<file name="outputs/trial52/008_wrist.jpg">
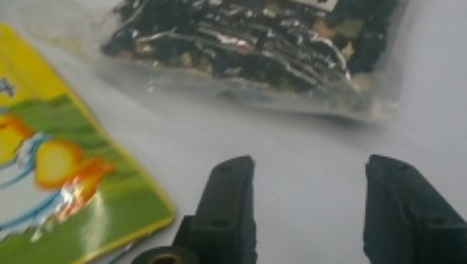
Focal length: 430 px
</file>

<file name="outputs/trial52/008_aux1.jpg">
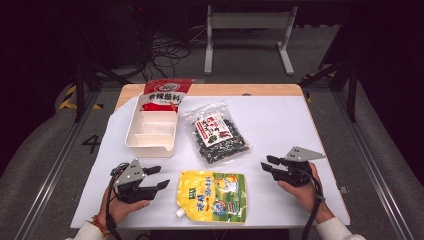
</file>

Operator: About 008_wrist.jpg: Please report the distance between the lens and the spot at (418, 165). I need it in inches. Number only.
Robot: 7.0
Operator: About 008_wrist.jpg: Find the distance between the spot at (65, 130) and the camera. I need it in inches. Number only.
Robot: 7.8
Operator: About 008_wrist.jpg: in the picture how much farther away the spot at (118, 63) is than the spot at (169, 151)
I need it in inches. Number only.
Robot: 2.1
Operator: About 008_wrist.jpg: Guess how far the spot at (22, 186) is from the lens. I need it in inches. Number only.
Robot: 6.6
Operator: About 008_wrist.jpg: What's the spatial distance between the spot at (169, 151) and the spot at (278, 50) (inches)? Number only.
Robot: 2.8
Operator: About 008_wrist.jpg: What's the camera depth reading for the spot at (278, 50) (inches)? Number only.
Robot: 8.2
